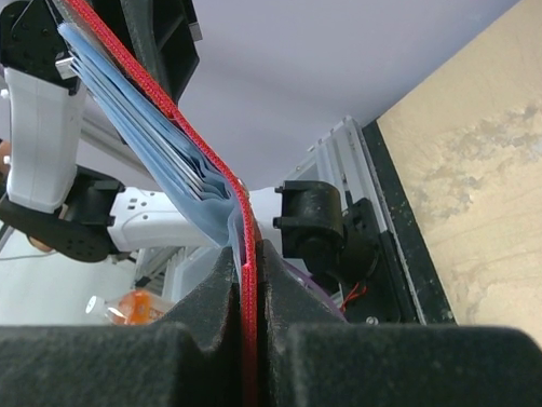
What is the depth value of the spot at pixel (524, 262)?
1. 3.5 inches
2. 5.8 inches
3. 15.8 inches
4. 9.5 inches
3. 15.8 inches
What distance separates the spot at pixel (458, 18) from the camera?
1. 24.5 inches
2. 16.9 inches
1. 24.5 inches
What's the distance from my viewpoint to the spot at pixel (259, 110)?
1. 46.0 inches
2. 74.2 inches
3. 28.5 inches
3. 28.5 inches
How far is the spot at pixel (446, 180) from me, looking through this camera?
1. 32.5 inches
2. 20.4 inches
2. 20.4 inches
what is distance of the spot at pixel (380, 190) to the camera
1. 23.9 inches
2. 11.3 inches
1. 23.9 inches
